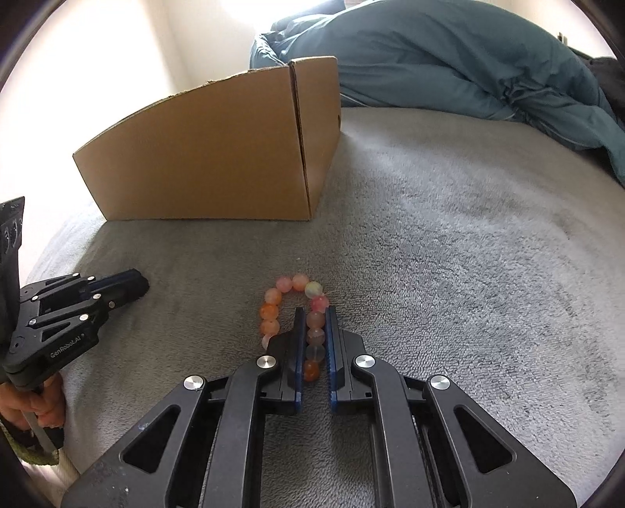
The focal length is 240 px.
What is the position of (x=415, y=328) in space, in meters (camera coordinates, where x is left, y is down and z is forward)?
(-0.047, 0.035, 0.107)

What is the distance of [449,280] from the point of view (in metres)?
0.122

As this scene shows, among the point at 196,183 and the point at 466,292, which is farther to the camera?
the point at 196,183

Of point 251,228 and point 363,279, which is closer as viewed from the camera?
point 363,279

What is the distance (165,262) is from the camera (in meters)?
0.167

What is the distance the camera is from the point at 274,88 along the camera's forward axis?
0.339 feet

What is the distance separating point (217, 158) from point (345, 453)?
18.0 cm

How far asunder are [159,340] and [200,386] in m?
0.087

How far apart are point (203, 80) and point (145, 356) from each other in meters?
2.208

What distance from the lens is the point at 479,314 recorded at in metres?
0.103

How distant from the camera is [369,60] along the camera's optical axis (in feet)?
1.068

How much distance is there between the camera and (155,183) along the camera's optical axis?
167 millimetres

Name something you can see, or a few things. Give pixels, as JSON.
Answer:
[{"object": "teal duvet", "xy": [449, 59]}]

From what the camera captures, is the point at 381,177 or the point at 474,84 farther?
the point at 474,84

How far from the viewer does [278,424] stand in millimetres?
83

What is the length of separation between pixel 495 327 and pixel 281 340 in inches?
4.20

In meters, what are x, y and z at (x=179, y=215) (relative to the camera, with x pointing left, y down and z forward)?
(0.131, -0.039, 0.196)

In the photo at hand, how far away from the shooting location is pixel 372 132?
11.22 inches
